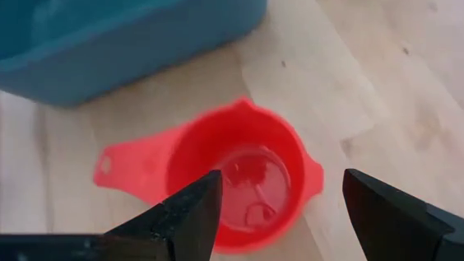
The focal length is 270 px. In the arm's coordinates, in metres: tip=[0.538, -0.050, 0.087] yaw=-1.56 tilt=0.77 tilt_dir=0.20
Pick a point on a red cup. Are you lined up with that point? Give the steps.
Red cup: pixel (248, 178)
Spot straight below the gripper: (291, 205)
Error right in the picture ≈ -0.032 m
Error up in the picture ≈ 0.021 m
Picture right, in the arm's axes = (cos(yaw), sin(yaw)) = (cos(-1.56), sin(-1.56)) = (0.011, -1.000)
Picture up, in the arm's axes = (-sin(yaw), cos(yaw)) = (1.000, 0.011)
Move = error right · picture right + error up · picture up = -0.032 · (0.011, -1.000) + 0.021 · (1.000, 0.011) = (0.021, 0.032) m
New position = tip + move = (0.538, -0.050) + (0.021, 0.032) = (0.559, -0.018) m
Distance to move = √(0.021² + 0.032²) = 0.038 m
Lined up (within 0.02 m)? 0.038 ≥ 0.02, so no
